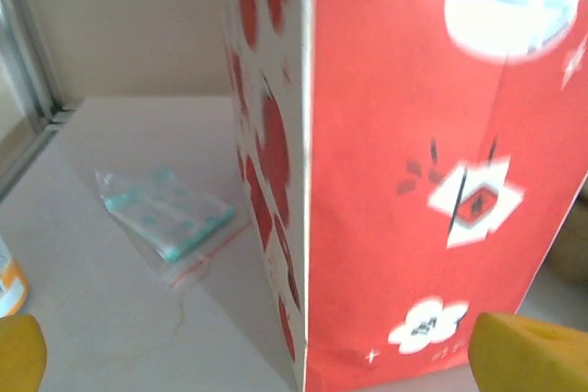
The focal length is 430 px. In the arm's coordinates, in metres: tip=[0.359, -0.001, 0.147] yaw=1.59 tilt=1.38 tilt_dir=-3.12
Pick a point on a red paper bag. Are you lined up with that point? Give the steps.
Red paper bag: pixel (413, 54)
Going straight down, the gripper lands: below the image
Offset right in the image: about 0.044 m
Offset up in the image: about 0.055 m
Image right, in the arm's axes = (cos(yaw), sin(yaw)) = (cos(1.59), sin(1.59)) = (-0.019, 1.000)
Image up, in the arm's axes = (-sin(yaw), cos(yaw)) = (-1.000, -0.019)
Move = offset right * image right + offset up * image up = 0.044 * (-0.019, 1.000) + 0.055 * (-1.000, -0.019) = (-0.056, 0.043) m
Goal = tip + move = (0.359, -0.001) + (-0.056, 0.043) = (0.303, 0.042) m
Distance to move = sqrt((-0.056)^2 + 0.043^2) = 0.071 m
Lined up (within 0.02 m)? 0.071 >= 0.02, so no
